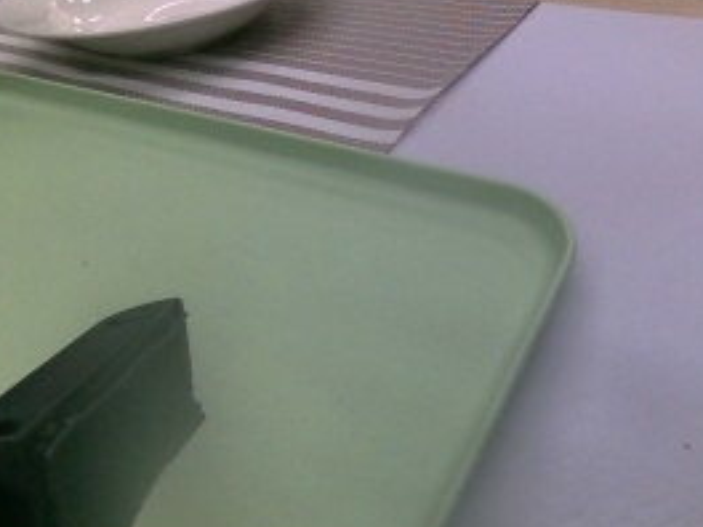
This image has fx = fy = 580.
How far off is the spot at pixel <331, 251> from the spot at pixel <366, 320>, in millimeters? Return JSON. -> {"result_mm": 37}
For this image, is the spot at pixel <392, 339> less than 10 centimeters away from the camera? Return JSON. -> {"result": false}
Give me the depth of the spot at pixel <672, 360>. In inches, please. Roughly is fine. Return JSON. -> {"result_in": 6}
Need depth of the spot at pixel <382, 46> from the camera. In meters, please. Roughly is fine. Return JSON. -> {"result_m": 0.35}
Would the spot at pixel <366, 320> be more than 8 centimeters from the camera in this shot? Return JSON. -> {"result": true}
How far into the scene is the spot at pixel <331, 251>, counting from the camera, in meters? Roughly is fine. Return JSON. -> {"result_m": 0.21}
